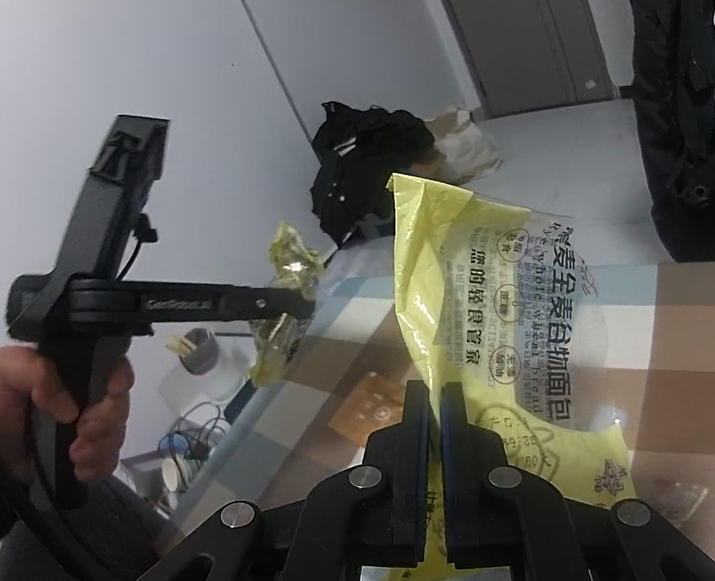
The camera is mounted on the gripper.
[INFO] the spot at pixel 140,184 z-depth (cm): 19
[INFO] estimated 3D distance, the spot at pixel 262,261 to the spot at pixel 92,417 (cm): 114
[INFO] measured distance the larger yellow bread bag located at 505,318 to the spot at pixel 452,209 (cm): 4
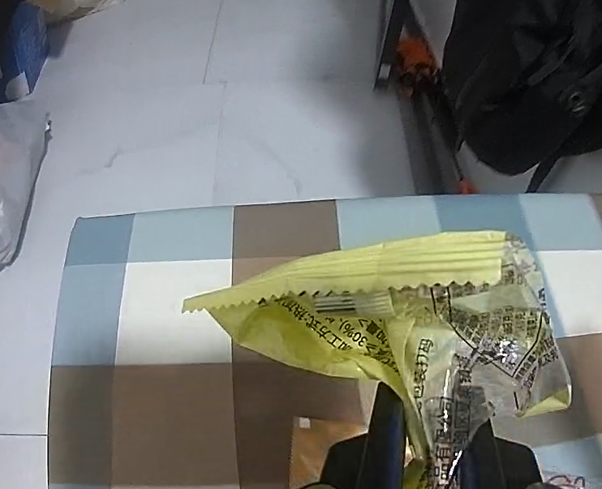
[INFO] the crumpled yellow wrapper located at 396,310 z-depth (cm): 10
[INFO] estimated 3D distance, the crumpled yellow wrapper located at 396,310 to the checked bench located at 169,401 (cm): 17
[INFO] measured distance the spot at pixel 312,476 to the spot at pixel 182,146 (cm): 84
